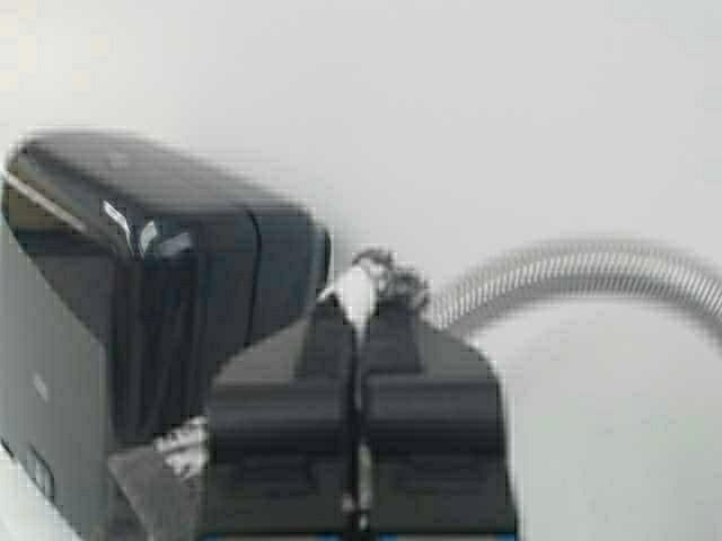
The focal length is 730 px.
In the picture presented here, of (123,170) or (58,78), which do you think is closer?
(123,170)

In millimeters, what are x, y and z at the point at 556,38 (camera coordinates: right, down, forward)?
(98, -124, 422)

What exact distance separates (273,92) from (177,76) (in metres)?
0.143

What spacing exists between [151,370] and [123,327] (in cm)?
3.5

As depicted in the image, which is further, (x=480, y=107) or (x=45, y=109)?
(x=45, y=109)

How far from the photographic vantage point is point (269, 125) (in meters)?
0.586

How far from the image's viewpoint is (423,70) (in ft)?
1.608

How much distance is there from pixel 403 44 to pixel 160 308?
23.9 centimetres

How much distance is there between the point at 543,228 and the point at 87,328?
303mm

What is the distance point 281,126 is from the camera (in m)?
0.576

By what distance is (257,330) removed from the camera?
1.706 feet

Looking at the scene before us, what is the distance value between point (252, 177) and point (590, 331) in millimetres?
317

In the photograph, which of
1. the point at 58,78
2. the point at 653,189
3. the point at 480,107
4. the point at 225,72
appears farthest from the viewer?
the point at 58,78

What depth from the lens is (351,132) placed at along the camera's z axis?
1.727ft

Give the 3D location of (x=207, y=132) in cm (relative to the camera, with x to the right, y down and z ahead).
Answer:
(-15.9, -10.7, 64.4)

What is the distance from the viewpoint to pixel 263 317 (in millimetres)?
521

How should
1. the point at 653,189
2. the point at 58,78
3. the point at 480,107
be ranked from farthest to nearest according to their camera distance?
the point at 58,78, the point at 480,107, the point at 653,189

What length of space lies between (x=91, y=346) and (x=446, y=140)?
0.271 meters

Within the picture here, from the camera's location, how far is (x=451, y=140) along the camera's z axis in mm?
477

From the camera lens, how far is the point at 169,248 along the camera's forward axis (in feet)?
1.504

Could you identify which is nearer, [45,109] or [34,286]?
[34,286]

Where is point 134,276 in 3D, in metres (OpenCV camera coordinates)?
(-0.158, 0.015, 0.456)

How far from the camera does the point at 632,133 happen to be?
1.279ft
